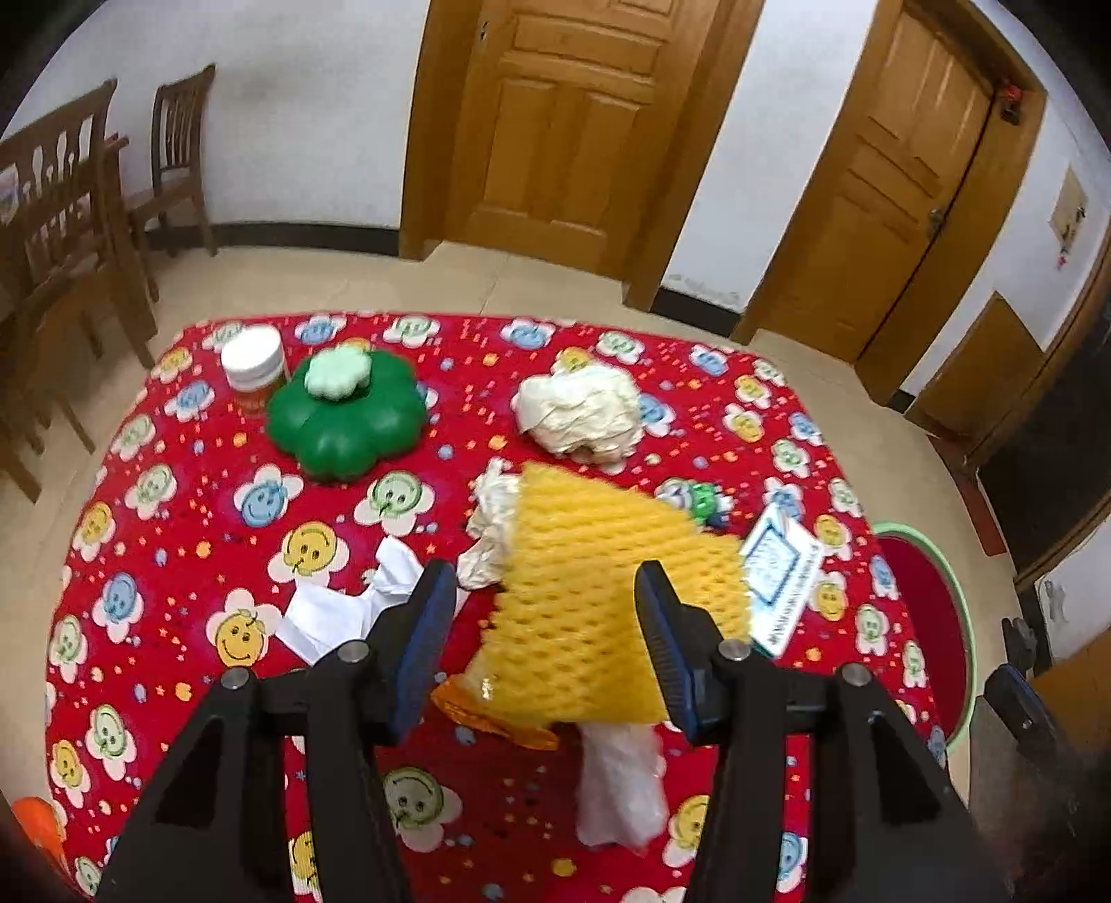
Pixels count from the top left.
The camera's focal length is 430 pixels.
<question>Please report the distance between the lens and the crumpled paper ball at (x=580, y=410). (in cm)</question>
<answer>21.7 centimetres</answer>
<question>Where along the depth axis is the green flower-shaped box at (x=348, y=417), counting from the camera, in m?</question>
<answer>0.204 metres</answer>
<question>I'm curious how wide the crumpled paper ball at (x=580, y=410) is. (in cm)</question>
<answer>7.1 centimetres</answer>
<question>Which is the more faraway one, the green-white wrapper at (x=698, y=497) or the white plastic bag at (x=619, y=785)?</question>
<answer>the green-white wrapper</answer>
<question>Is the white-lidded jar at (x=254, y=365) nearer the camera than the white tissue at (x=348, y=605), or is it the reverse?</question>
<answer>the white tissue</answer>
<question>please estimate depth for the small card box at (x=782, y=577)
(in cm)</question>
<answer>19.9 centimetres</answer>
